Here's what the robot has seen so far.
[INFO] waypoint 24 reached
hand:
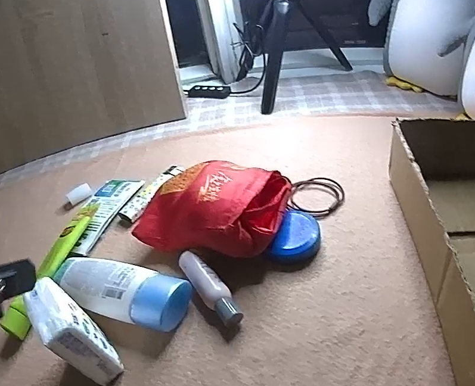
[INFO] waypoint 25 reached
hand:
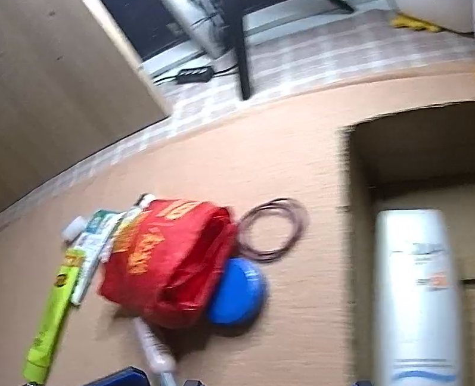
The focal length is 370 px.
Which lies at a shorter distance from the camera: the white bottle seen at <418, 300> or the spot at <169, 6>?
The white bottle seen at <418, 300>.
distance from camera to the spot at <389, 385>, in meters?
0.148 m.
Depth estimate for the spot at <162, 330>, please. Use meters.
0.279 m.
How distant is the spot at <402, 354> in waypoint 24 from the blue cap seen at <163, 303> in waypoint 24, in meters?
0.166 m.
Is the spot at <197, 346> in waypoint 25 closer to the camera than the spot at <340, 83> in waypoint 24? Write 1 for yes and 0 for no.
1
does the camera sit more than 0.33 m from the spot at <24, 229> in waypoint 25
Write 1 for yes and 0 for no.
1
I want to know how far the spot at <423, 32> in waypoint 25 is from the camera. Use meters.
0.345 m.
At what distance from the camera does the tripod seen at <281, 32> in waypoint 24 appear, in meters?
0.453 m.
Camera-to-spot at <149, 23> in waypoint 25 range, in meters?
0.519 m.
